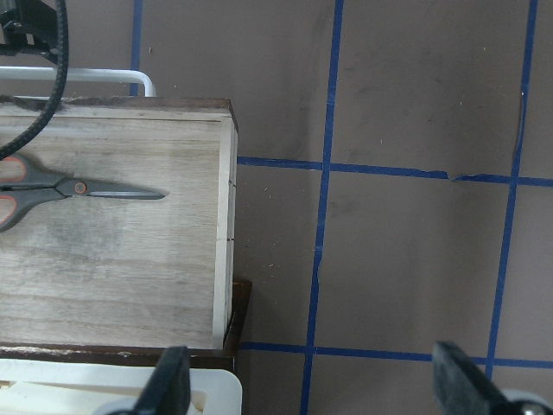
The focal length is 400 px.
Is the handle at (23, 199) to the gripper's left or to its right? Left
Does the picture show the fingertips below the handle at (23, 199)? Yes
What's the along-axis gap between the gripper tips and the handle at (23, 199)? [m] 0.228 m
